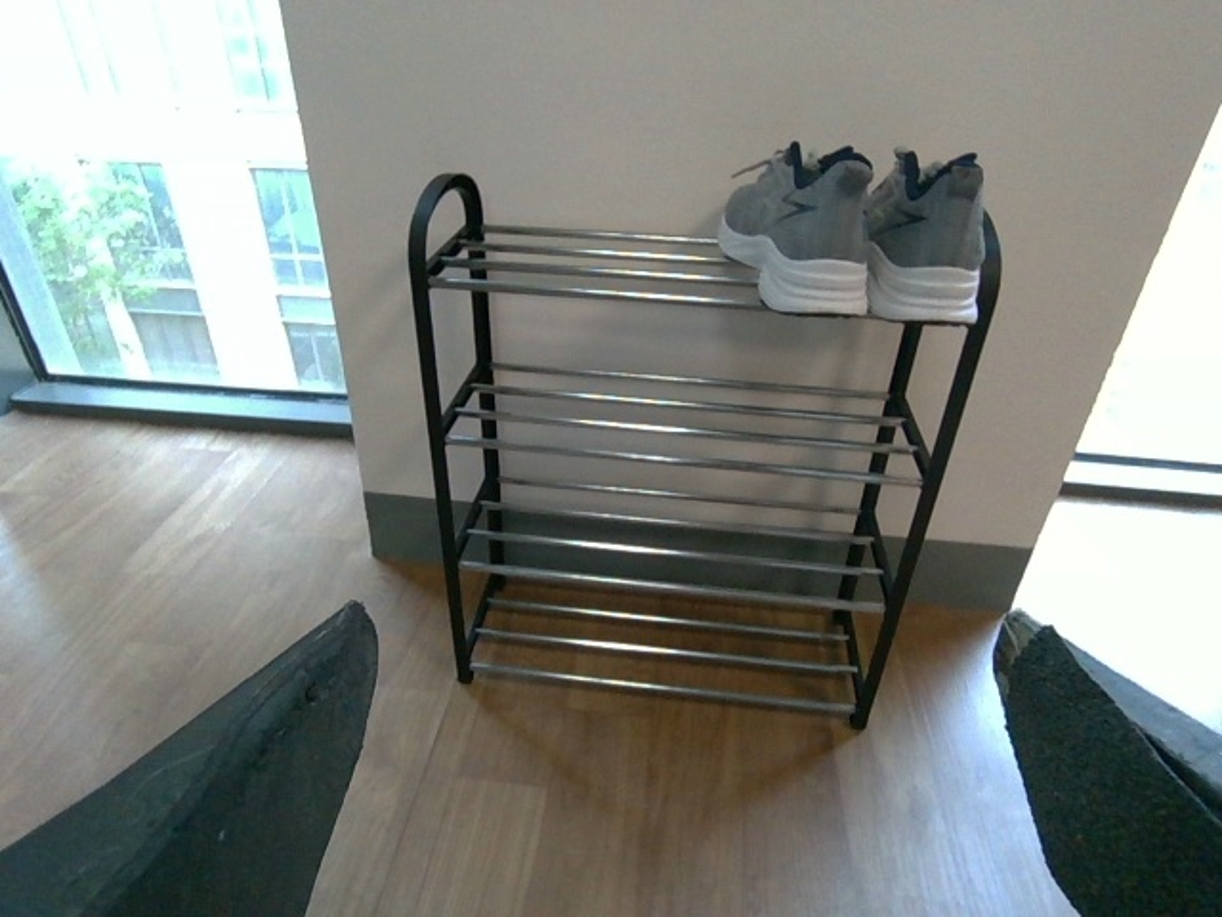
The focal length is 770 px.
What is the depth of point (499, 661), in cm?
92.5
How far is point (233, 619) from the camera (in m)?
1.020
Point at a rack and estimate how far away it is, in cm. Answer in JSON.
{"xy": [684, 597], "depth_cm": 101.7}
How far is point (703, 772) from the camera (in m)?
0.816
